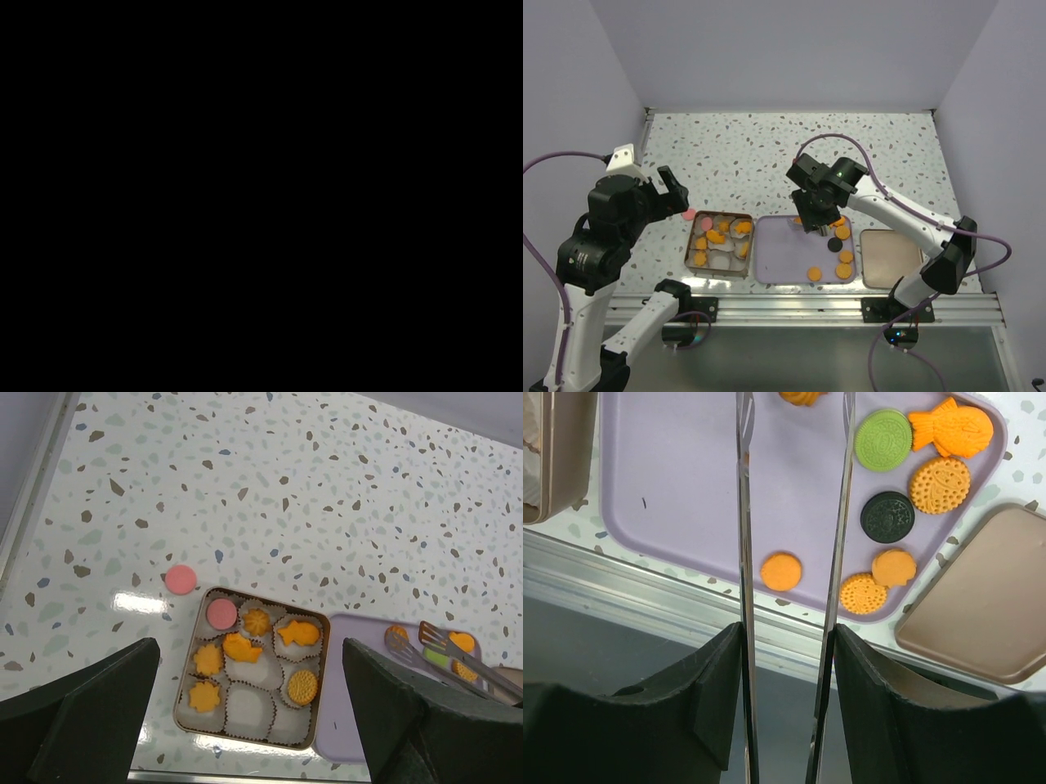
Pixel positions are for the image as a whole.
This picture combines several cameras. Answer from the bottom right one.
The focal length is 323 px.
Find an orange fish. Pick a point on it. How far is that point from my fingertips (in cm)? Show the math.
Where the fingertips would meet: pixel (788, 631), depth ≈ 14.9 cm
Orange fish: pixel (952, 426), depth ≈ 23.5 cm
Forward = object depth - fingertip depth = 23.5 - 14.9 = 8.6 cm
Right of the fingertips ≈ 12.1 cm
Down from the fingertips ≈ -14.1 cm
Distance = sqrt(forward^2 + right^2 + down^2) = sqrt(8.6^2 + 12.1^2 + (-14.1)^2) = 20.5 cm
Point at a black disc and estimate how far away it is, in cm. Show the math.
Position in the image: (887, 516)
Opposite edges: (860, 517), (913, 517)
Apparent size = 913 - 860 = 53 px
Physical size ≈ 4.6 cm
Depth = focal length * physical size / apparent size = 323 * 4.6 / 53 = 28.0 cm
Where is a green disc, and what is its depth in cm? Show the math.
Position in the image: (884, 439)
Opposite edges: (854, 440), (912, 440)
Apparent size = 912 - 854 = 58 px
Physical size ≈ 4.4 cm
Depth = focal length * physical size / apparent size = 323 * 4.4 / 58 = 24.5 cm
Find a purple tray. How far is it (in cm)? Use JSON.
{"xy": [679, 482], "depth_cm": 28.4}
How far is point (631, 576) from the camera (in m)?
0.35
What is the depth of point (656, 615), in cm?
37.5
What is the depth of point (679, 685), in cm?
7.8
